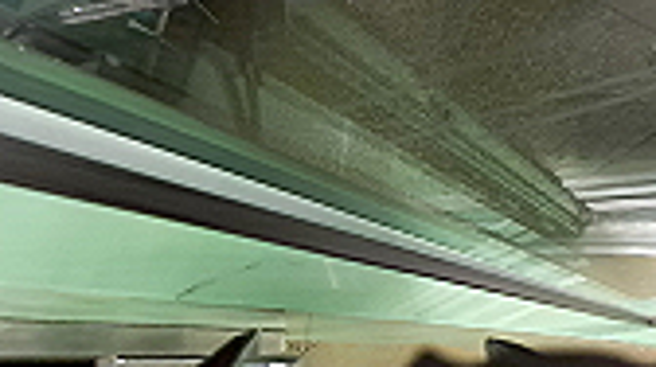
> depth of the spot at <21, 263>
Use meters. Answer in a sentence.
The spot at <21, 263> sits about 0.191 meters away.
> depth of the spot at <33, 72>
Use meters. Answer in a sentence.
The spot at <33, 72> sits about 0.127 meters away.
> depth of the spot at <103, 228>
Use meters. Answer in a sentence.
The spot at <103, 228> sits about 0.172 meters away.
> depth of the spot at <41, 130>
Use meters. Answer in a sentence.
The spot at <41, 130> sits about 0.138 meters away.
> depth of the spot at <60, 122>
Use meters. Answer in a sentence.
The spot at <60, 122> sits about 0.140 meters away.
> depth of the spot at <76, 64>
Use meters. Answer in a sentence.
The spot at <76, 64> sits about 0.132 meters away.
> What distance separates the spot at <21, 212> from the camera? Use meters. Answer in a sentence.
The spot at <21, 212> sits about 0.147 meters away.
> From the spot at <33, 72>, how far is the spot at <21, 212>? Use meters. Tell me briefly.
About 0.060 meters, straight-line.
